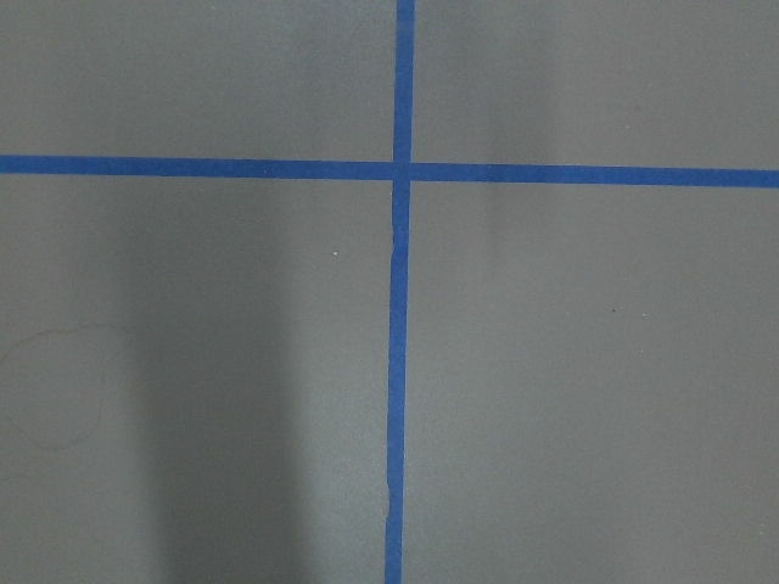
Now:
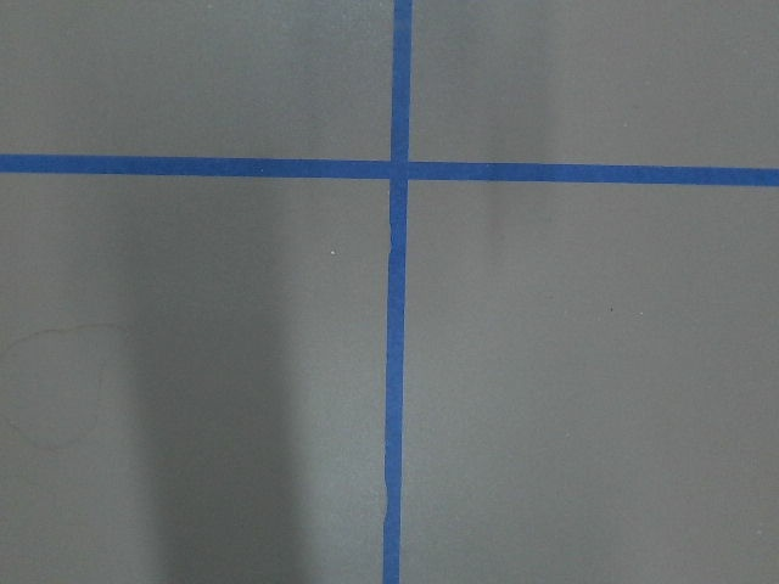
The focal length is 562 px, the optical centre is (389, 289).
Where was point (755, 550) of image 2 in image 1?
[756, 551]
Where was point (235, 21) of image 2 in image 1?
[238, 22]
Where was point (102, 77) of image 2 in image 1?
[105, 78]
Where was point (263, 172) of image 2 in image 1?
[265, 173]
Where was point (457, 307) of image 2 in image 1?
[459, 308]
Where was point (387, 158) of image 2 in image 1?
[390, 160]
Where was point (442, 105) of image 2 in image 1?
[444, 106]
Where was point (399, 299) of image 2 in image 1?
[401, 300]
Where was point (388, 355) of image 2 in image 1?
[390, 356]
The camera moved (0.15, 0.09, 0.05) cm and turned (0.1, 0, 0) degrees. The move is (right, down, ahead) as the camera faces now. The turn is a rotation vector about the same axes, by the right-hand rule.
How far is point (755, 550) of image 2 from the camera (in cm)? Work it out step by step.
In image 1: (756, 551)
Lens distortion: small
Corrected for the turn = (756, 551) rotated by (-0.1, 0, 0) degrees = (756, 552)
Parallax in y = 552 - 550 = 2 px, too small to triangulate
Estimated depth ≈ 35.0 cm
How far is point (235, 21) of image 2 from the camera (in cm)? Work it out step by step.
In image 1: (238, 22)
Lens distortion: small
Corrected for the turn = (238, 22) rotated by (-0.1, 0, 0) degrees = (238, 23)
Parallax in x = 238 - 235 = 3 px, too small to triangulate
Estimated depth ≈ 30.8 cm
